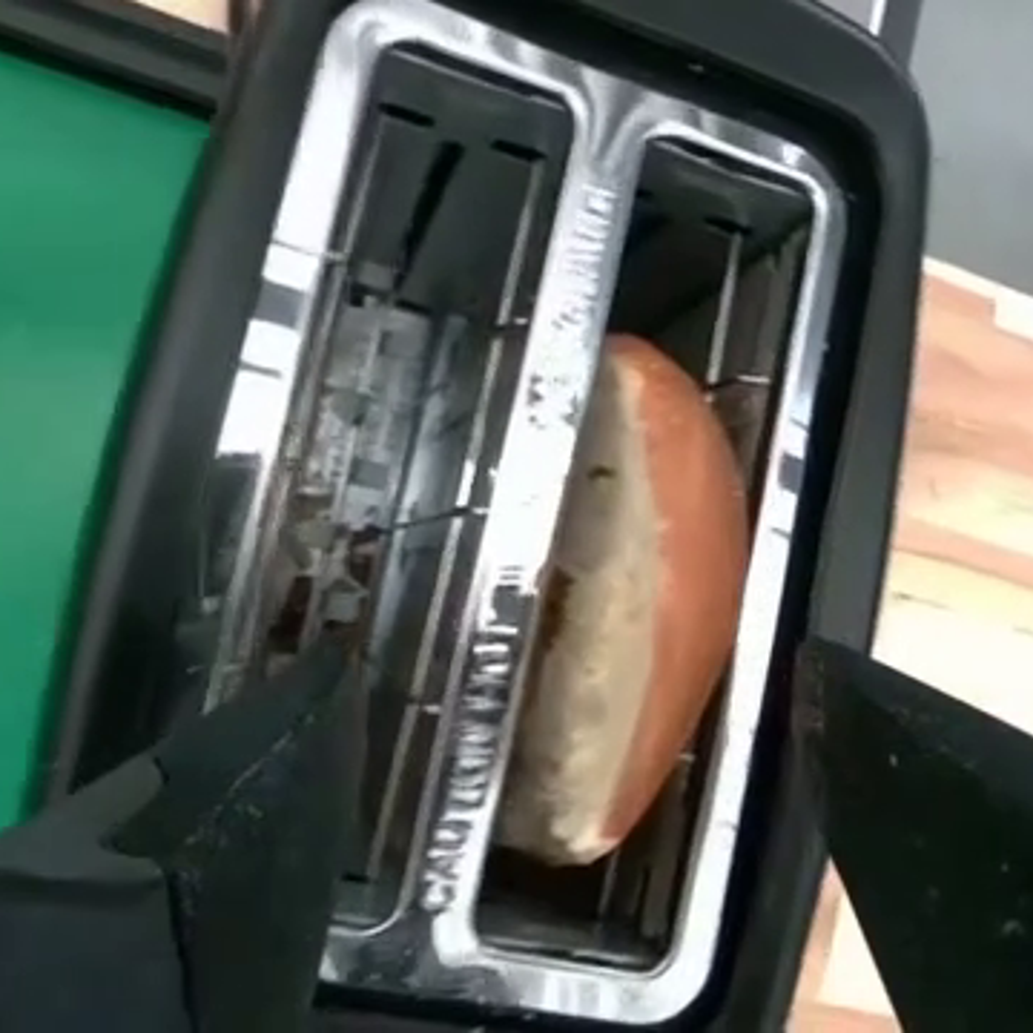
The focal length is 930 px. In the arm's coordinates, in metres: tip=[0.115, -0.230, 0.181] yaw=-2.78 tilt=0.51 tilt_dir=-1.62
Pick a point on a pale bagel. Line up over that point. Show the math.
Pale bagel: pixel (649, 586)
Where the gripper would land: (516, 662)
Error right in the image ~ 0.022 m
Error up in the image ~ 0.012 m
Image right, in the arm's axes = (cos(yaw), sin(yaw)) = (cos(-2.78), sin(-2.78)) = (-0.935, -0.354)
Image up, in the arm's axes = (-sin(yaw), cos(yaw)) = (0.354, -0.935)
Move = error right * image right + error up * image up = 0.022 * (-0.935, -0.354) + 0.012 * (0.354, -0.935) = (-0.016, -0.019) m
New position = tip + move = (0.115, -0.230) + (-0.016, -0.019) = (0.099, -0.249) m
Length of the move = sqrt((-0.016)**2 + (-0.019)**2) = 0.025 m
Already lined up (within 0.02 m)? 0.025 >= 0.02, so no
